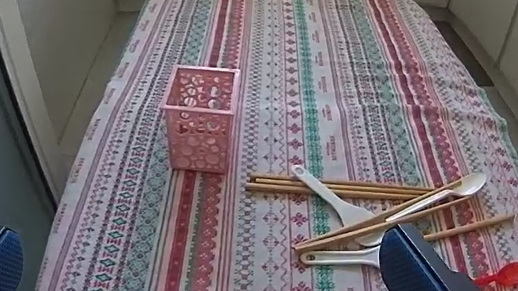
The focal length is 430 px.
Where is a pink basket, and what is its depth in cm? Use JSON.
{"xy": [209, 135], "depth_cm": 46.3}
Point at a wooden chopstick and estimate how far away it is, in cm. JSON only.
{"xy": [326, 242], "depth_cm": 41.9}
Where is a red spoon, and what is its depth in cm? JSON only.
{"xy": [512, 273], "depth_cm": 36.1}
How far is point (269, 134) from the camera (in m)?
0.553
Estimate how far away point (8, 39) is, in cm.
49.8
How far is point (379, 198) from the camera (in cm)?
46.7
